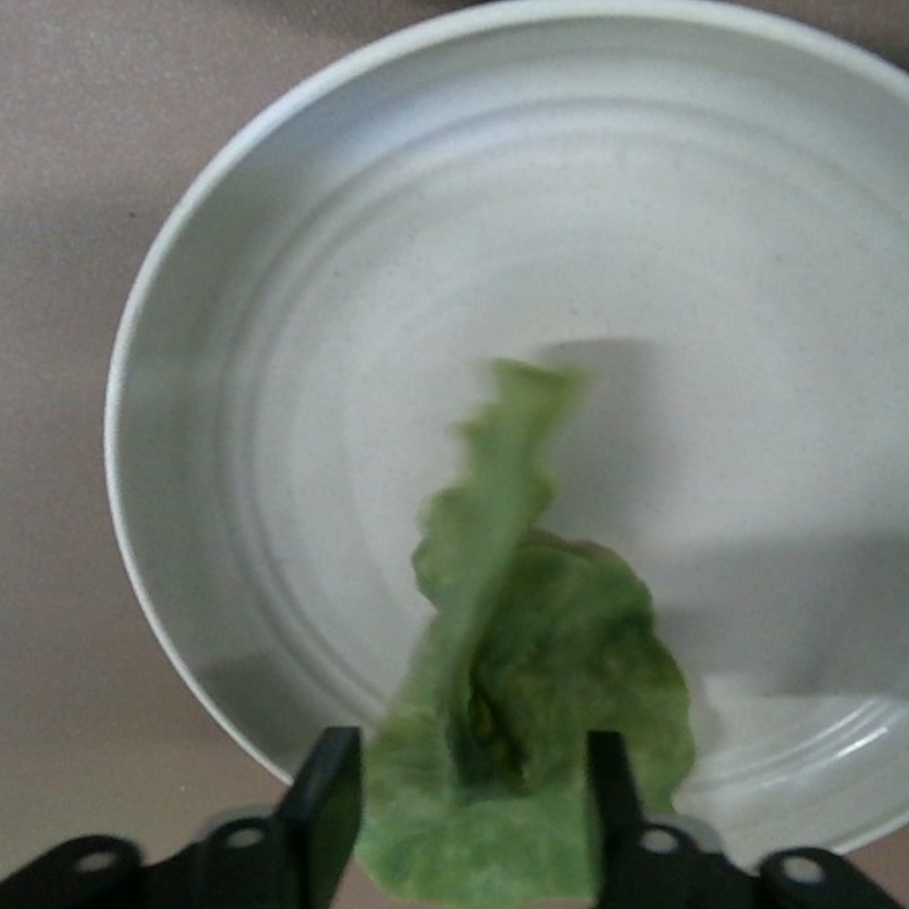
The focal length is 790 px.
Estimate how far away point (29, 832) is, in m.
0.26
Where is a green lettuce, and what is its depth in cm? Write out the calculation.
Location: (540, 652)
Edges: (431, 621), (683, 683)
Apparent span = sqrt((683 - 431)^2 + (683 - 621)^2) = 260 px
Real span ≈ 5.3 cm
Depth = focal length * real span / apparent span = 790 * 5.3 / 260 = 16.1 cm
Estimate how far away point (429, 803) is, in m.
0.16
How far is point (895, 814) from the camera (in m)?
0.18
